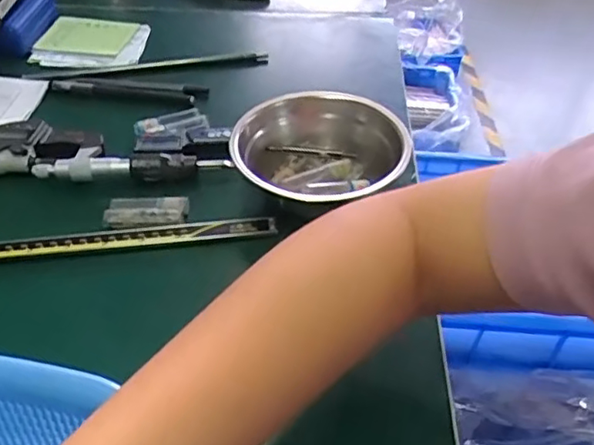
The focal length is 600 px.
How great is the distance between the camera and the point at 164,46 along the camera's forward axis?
670 millimetres

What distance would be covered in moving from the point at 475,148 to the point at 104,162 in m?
1.24

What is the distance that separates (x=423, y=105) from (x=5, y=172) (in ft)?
4.60

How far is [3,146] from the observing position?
18.14 inches

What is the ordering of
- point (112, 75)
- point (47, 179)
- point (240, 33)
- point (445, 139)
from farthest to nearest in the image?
point (445, 139) > point (240, 33) > point (112, 75) > point (47, 179)

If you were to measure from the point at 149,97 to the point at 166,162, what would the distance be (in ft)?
0.38

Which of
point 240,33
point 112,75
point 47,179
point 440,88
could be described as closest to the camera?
point 47,179

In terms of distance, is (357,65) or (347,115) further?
(357,65)

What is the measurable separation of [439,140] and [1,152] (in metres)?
1.20

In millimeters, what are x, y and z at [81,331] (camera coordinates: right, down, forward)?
(-151, 76, 416)

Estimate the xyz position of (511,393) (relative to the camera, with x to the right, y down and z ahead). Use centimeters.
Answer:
(24.9, 19.9, 69.3)

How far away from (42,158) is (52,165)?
0.02 metres

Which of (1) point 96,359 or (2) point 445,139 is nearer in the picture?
(1) point 96,359

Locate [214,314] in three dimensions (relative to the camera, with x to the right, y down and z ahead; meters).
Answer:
(-0.033, 0.036, 0.236)

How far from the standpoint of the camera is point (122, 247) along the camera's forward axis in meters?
0.41

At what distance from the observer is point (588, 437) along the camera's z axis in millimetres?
737

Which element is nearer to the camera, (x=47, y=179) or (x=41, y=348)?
(x=41, y=348)

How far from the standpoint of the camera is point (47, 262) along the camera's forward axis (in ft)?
1.34

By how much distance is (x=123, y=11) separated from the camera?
68.6 centimetres

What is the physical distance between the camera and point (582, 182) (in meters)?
0.23

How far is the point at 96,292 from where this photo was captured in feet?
1.36

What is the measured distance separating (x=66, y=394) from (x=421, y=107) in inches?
61.46

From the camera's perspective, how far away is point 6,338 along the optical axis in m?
0.41
